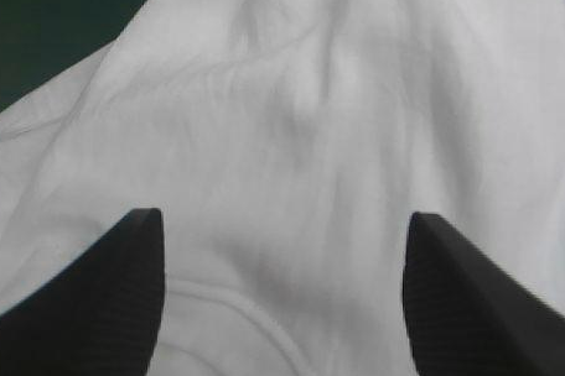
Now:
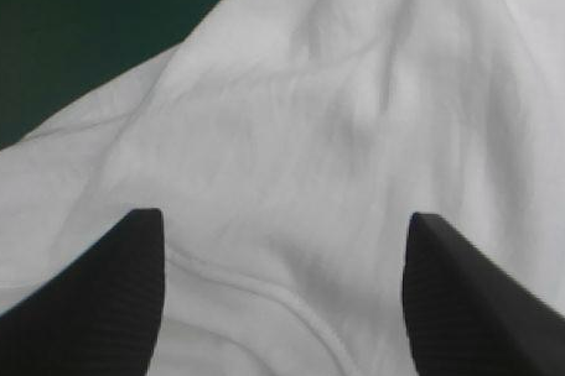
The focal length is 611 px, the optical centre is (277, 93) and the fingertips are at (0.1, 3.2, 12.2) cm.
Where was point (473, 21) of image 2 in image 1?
[411, 0]
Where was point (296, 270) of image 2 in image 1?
[245, 271]
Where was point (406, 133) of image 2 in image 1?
[349, 121]
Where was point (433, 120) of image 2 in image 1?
[376, 106]
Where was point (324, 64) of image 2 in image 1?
[262, 54]
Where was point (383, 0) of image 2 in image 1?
out of view
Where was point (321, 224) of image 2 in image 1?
[268, 221]
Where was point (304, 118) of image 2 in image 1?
[244, 111]
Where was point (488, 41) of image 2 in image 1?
[427, 20]
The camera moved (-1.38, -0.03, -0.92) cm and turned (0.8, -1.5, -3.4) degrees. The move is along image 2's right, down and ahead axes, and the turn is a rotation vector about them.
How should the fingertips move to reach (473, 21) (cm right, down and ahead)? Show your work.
Same point in image 1: (411, 0)
Lens distortion: small
With the camera's turn undone = (411, 0) rotated by (-0.8, 1.5, 3.4) degrees = (433, 17)
Disparity in x = 433 - 473 = -40 px
Pixels from centre = 433 - 277 = 156 px
Depth = (focal length * move right - pixels from centre * move ahead) / disparity = (611 * (-1.38) - 156 * (-0.92)) / (-40) = (-843.18 - (-143.52)) / (-40) = -699.66 / (-40) = 17.5 cm
Right of the camera = (x - centre x) * depth / focal length = (473 - 277) * 17.5 / 611 = 5.6 cm
Down from the camera = (y - centre y) * depth / focal length = (21 - 93) * 17.5 / 611 = -2.1 cm
Offset = (right, down, depth) - fingertips = (5.6, -2.1, 17.5) - (0.1, 3.2, 12.2) = (5.5, -5.3, 5.3) cm
Between the fingers? no
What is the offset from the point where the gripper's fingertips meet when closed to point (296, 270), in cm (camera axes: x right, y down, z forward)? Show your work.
Same point in image 1: (245, 271)
Lens distortion: small
With the camera's turn undone = (245, 271) rotated by (-0.8, 1.5, 3.4) degrees = (250, 278)
Disparity in x = 250 - 296 = -46 px
Pixels from centre = 250 - 277 = -27 px
Depth = (focal length * move right - pixels from centre * move ahead) / disparity = (611 * (-1.38) - (-27) * (-0.92)) / (-46) = (-843.18 - 24.84) / (-46) = -868.02 / (-46) = 18.9 cm
Right of the camera = (x - centre x) * depth / focal length = (296 - 277) * 18.9 / 611 = 0.6 cm
Down from the camera = (y - centre y) * depth / focal length = (270 - 93) * 18.9 / 611 = 5.5 cm
Offset = (right, down, depth) - fingertips = (0.6, 5.5, 18.9) - (0.1, 3.2, 12.2) = (0.5, 2.3, 6.7) cm
Between the fingers? no
